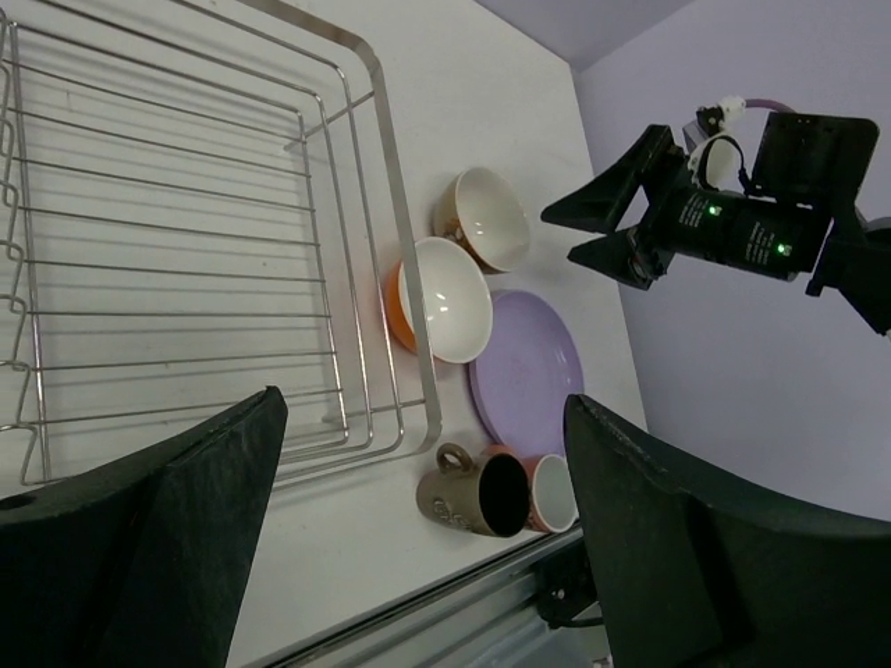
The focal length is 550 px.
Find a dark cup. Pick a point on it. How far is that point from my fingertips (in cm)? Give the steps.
Where the fingertips would meet: pixel (421, 402), depth ≈ 14.9 cm
Dark cup: pixel (478, 494), depth ≈ 42.3 cm
Forward = object depth − fingertip depth = 42.3 − 14.9 = 27.4 cm
Right of the fingertips ≈ 3.3 cm
Down from the fingertips ≈ 10.4 cm
Straight-line distance = √(forward² + right² + down²) = √(27.4² + 3.3² + 10.4²) = 29.5 cm
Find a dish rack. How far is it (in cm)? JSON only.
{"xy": [209, 223], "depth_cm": 40.6}
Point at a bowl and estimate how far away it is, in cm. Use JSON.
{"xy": [478, 215], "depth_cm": 60.8}
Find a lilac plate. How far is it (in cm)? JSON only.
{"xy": [524, 376], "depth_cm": 63.3}
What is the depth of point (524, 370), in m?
0.635
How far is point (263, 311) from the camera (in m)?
0.422
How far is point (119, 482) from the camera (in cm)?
8.4
